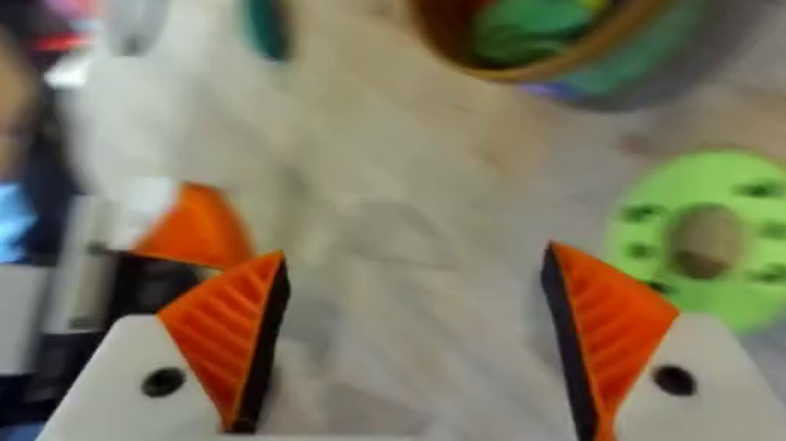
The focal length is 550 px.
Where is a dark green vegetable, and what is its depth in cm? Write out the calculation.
Position in the image: (266, 15)
Edges: (242, 23), (285, 15)
Size in pixels = sqrt((285 - 242)^2 + (23 - 15)^2) = 44 px
Physical size ≈ 3.9 cm
Distance = focal length * physical size / size in pixels = 550 * 3.9 / 44 = 48.8 cm
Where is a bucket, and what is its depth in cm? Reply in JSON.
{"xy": [561, 32], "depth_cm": 23.1}
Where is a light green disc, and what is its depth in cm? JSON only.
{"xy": [717, 236], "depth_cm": 26.8}
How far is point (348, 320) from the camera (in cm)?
42.5
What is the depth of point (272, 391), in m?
0.474
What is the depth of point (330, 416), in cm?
43.0
